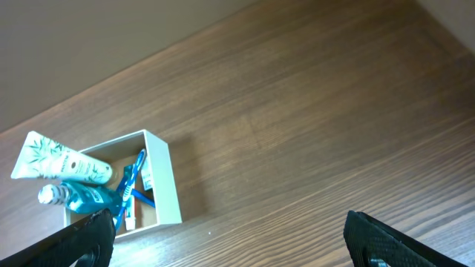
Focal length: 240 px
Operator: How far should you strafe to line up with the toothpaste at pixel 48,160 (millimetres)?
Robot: left by 322 mm
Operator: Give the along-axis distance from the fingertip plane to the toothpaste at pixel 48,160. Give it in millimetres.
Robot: about 278 mm
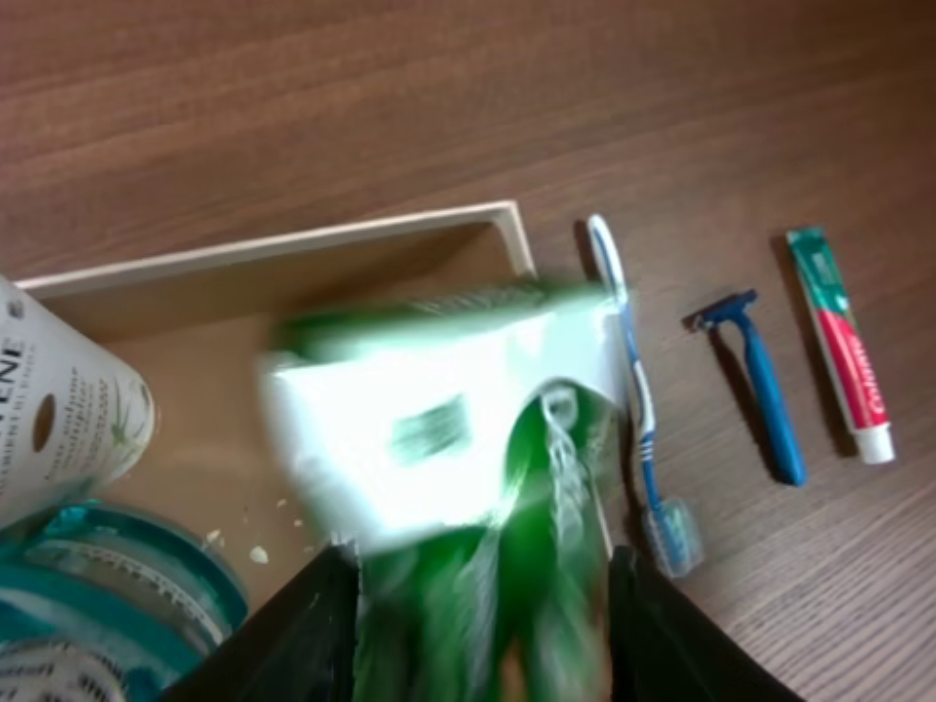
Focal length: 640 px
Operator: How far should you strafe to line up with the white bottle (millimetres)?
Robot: left by 94 mm
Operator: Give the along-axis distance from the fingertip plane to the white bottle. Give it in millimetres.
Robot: about 35 mm
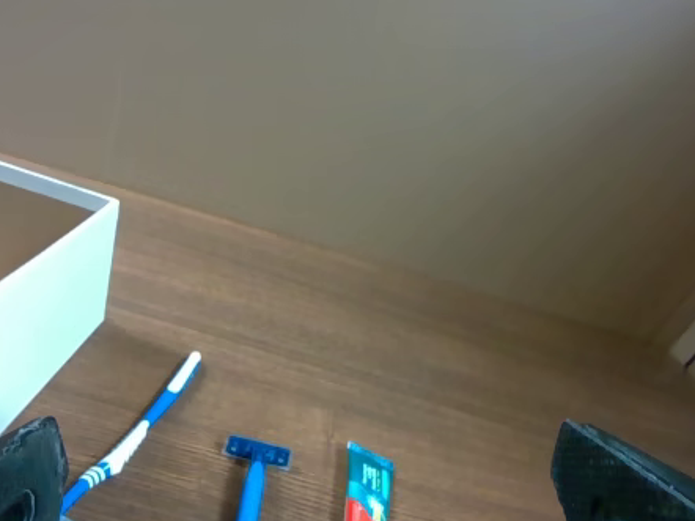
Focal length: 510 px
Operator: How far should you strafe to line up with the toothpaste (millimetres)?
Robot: right by 30 mm
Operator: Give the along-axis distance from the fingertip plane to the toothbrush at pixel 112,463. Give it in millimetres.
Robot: about 131 mm
